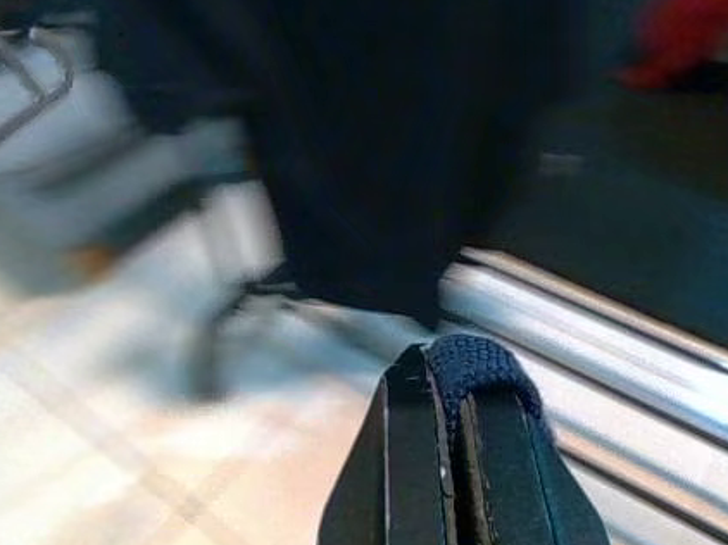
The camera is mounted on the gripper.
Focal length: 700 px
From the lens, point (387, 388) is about 9 centimetres away.
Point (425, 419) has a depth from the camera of 8 centimetres.
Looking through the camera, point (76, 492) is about 89 centimetres away.
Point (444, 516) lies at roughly 7 centimetres from the camera.
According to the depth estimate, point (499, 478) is 7 centimetres from the camera.
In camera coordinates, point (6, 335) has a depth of 108 centimetres.
